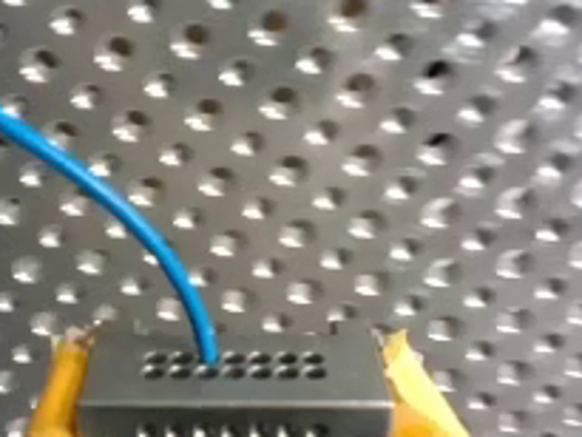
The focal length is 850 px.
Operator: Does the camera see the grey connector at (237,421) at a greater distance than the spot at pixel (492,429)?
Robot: no
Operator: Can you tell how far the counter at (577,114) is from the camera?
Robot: about 23.2 cm
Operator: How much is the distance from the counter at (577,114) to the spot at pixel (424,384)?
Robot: about 13.1 cm
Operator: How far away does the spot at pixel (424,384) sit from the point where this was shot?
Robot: about 12.4 cm
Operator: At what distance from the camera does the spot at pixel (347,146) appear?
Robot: about 23.3 cm
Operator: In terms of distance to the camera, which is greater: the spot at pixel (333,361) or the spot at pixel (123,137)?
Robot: the spot at pixel (123,137)
